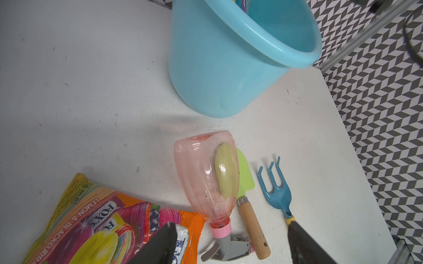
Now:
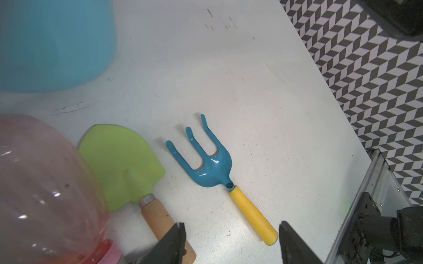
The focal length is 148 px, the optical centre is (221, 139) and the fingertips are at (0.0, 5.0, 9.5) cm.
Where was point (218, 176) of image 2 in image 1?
[280, 203]
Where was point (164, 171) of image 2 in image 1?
[254, 185]
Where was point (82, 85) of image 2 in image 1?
[222, 118]
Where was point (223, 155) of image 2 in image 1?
[286, 190]
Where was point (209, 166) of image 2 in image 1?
[276, 194]
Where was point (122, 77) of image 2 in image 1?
[239, 118]
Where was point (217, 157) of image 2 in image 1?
[282, 190]
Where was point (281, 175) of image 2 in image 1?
[321, 224]
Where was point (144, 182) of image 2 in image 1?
[242, 187]
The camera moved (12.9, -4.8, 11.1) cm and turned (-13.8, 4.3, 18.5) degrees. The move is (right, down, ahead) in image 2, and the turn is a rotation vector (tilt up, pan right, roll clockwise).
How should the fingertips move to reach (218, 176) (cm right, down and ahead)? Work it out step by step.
Match in image 1: (280, 203)
Lens distortion: small
Corrected for the turn = (280, 203) rotated by (13.8, -4.3, -18.5) degrees = (275, 145)
Parallax in x = 275 − 218 = 57 px
Pixels from centre = 275 − 221 = 54 px
Depth = (focal length × move right − pixels from centre × move ahead) ÷ parallax = (148 × 12.9 − 54 × 11.1) ÷ 57 = (1909.2 − 599.4) ÷ 57 = 1309.8 ÷ 57 = 23.0 cm
Right of the camera ≈ -0.6 cm
Down from the camera ≈ 5.4 cm
Offset = (right, down, depth) − fingertips = (-0.6, 5.4, 23.0) − (0.0, 5.0, 9.5) = (-0.6, 0.4, 13.5) cm
Would closing now pinch that exact spot? no
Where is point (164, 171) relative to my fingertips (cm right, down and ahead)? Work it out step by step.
Match in image 1: (254, 185)
Lens distortion: small
Corrected for the turn = (254, 185) rotated by (13.8, -4.3, -18.5) degrees = (248, 138)
Parallax in x = 248 − 164 = 84 px
Pixels from centre = 248 − 221 = 27 px
Depth = (focal length × move right − pixels from centre × move ahead) ÷ parallax = (148 × 12.9 − 27 × 11.1) ÷ 84 = (1909.2 − 299.7) ÷ 84 = 1609.5 ÷ 84 = 19.2 cm
Right of the camera ≈ -7.5 cm
Down from the camera ≈ 3.9 cm
Offset = (right, down, depth) − fingertips = (-7.5, 3.9, 19.2) − (0.0, 5.0, 9.5) = (-7.5, -1.1, 9.7) cm
Would closing now pinch that exact spot? no
